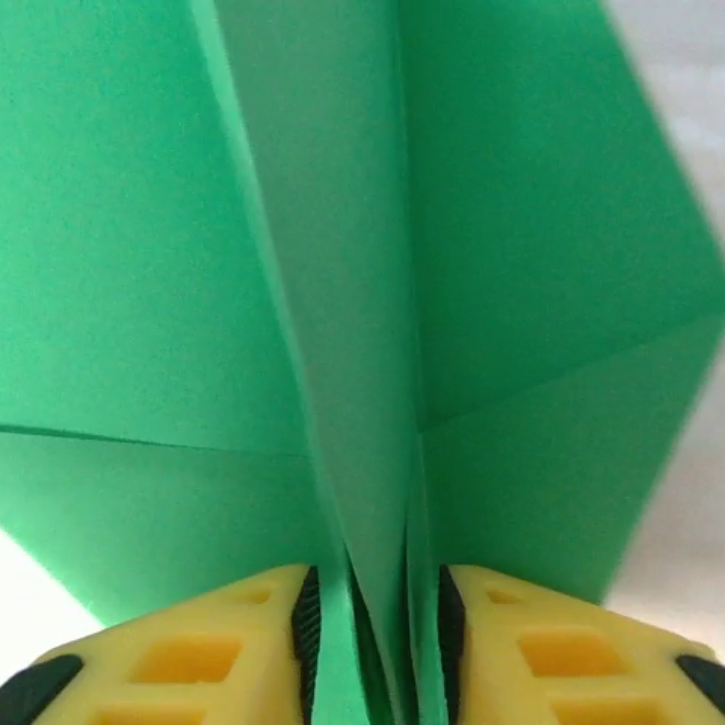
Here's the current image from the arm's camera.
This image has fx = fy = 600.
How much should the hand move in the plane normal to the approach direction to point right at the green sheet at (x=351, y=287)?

0.4 cm to the left; 4.6 cm up

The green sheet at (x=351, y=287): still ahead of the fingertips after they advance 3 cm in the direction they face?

no

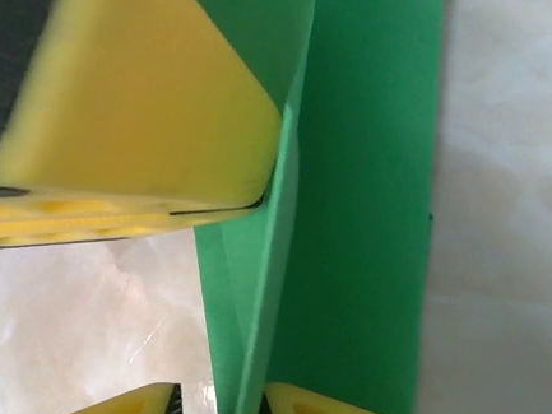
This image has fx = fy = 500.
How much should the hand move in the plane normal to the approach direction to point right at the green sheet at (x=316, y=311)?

1.9 cm to the right; 1.4 cm up

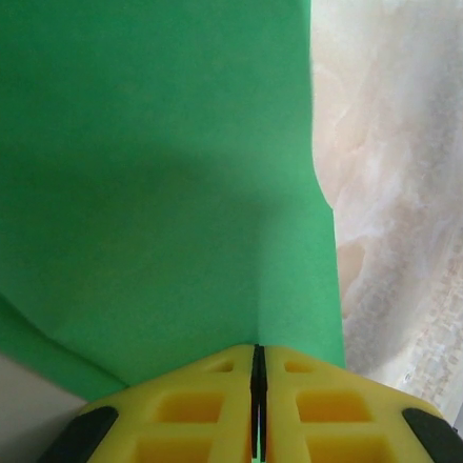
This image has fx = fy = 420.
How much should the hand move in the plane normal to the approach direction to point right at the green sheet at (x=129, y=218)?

1.9 cm to the left; 4.5 cm up

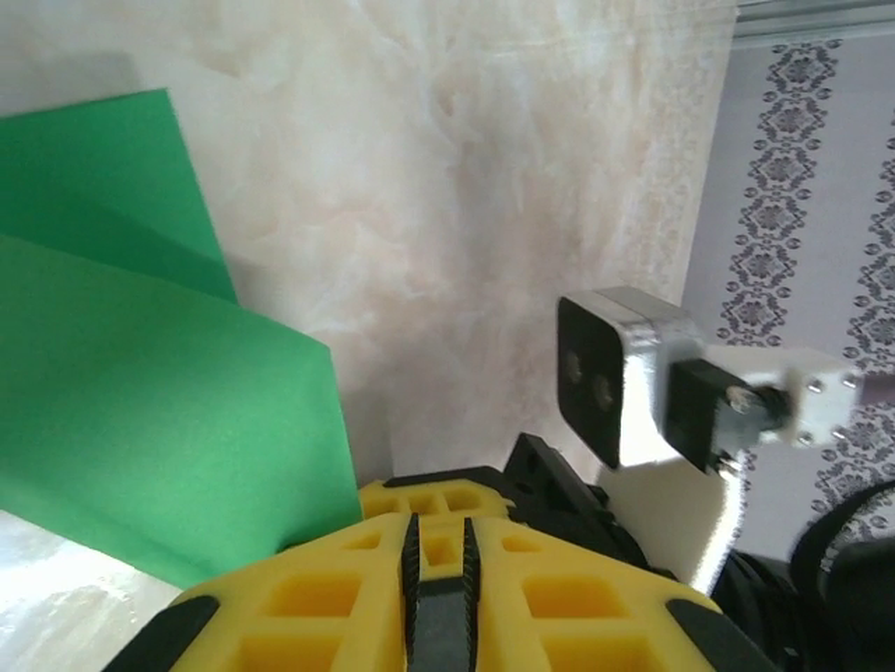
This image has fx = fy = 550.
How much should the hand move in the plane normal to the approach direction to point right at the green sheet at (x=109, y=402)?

5.9 cm to the left; 1.9 cm up

